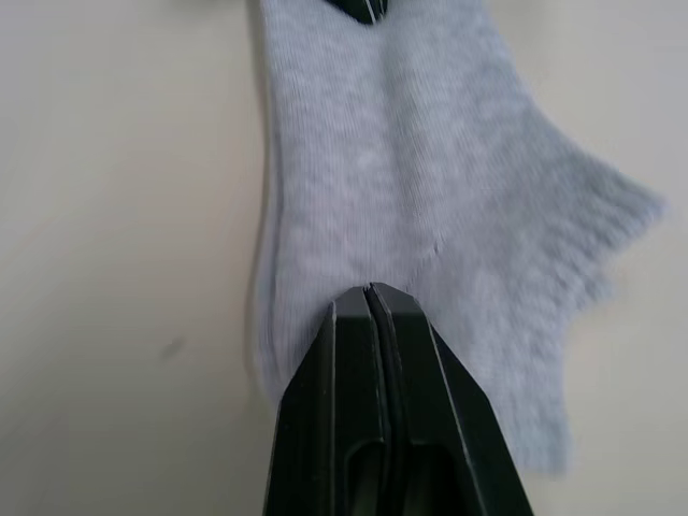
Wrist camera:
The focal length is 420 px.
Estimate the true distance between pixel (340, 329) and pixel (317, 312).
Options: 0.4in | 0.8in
0.8in
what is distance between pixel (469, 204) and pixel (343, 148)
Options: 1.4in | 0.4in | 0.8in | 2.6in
1.4in
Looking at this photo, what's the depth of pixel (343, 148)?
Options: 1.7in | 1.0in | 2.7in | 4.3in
4.3in
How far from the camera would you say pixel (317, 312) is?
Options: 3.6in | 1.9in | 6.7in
3.6in
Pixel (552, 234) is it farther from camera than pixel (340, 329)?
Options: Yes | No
Yes
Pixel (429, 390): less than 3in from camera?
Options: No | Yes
Yes
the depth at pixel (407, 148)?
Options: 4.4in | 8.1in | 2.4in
4.4in
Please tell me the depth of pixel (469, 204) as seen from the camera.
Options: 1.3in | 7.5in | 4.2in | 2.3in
4.2in
